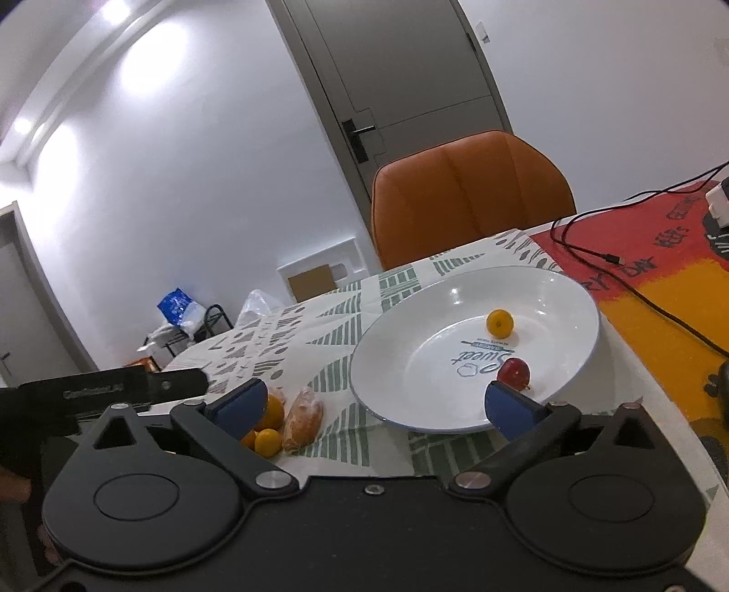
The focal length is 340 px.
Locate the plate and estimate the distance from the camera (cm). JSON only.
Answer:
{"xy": [570, 296], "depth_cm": 25.0}

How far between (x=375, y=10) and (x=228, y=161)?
1.114 meters

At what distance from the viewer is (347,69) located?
4.543ft

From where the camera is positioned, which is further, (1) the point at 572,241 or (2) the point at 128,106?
(2) the point at 128,106

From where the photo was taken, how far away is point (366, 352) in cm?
30.0

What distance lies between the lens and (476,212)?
75.7cm

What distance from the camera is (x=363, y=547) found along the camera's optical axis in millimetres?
41

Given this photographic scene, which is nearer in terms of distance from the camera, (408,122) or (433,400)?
(433,400)

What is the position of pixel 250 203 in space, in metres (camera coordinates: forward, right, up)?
(1.687, -0.664, 0.522)

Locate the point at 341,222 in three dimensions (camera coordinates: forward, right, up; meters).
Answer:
(1.718, -0.169, 0.406)

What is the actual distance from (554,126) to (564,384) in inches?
50.72

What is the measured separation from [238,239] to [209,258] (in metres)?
0.233

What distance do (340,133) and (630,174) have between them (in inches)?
51.01

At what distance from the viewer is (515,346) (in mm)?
268

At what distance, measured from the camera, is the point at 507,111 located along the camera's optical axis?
1.407 meters

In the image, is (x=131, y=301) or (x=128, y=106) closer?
(x=128, y=106)

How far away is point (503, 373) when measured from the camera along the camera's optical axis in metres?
0.221

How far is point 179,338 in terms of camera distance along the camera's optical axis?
1.876 metres
